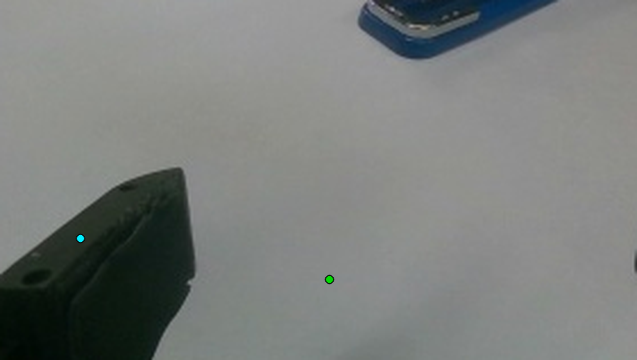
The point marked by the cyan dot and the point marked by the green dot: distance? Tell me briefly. About 4.2 in, straight-line.
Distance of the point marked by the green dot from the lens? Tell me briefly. Its depth is about 6.6 in.
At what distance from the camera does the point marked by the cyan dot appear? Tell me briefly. Roughly 2.8 in from the viewpoint.
